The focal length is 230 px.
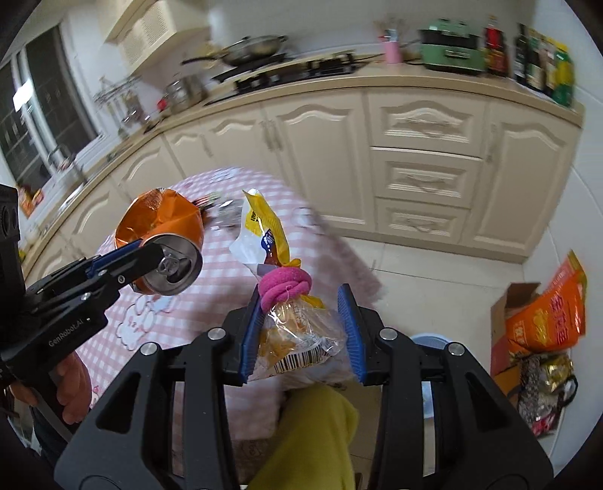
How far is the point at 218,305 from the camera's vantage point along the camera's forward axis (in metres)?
0.235

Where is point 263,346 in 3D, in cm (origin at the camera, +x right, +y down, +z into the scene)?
(-1.7, 5.0, 9.2)

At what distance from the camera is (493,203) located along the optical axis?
26.00 inches

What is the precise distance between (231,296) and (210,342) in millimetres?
177

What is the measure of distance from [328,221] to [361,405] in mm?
844

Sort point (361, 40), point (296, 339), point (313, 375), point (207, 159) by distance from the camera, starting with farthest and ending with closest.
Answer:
point (207, 159) > point (361, 40) > point (313, 375) > point (296, 339)

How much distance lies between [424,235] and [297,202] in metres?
0.826

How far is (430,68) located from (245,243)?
874 mm

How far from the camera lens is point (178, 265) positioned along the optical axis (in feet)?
0.520

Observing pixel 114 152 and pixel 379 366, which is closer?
pixel 379 366

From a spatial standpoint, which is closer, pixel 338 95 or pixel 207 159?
pixel 338 95

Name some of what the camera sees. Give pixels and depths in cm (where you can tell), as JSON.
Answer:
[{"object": "cardboard box", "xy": [499, 326]}, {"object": "tied snack bag", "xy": [297, 332], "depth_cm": 8.8}]

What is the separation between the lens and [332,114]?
0.727 m

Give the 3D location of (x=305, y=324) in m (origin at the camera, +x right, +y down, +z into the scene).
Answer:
(0.001, 0.038, 0.090)

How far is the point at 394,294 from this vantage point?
0.916 m

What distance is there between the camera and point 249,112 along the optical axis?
0.850 metres

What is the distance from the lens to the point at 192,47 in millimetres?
1160

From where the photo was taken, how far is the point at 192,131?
1.052 m
